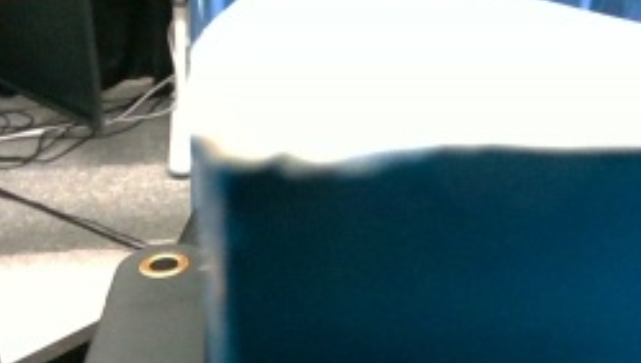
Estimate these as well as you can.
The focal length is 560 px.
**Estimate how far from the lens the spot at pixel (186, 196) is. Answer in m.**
1.56 metres

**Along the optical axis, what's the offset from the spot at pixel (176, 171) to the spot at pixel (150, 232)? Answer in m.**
-0.23 metres

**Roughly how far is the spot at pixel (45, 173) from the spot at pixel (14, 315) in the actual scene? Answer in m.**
1.35 metres

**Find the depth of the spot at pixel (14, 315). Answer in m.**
0.37 metres

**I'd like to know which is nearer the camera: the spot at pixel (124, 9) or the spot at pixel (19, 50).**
the spot at pixel (19, 50)

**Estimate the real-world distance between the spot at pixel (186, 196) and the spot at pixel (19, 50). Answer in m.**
0.64 metres

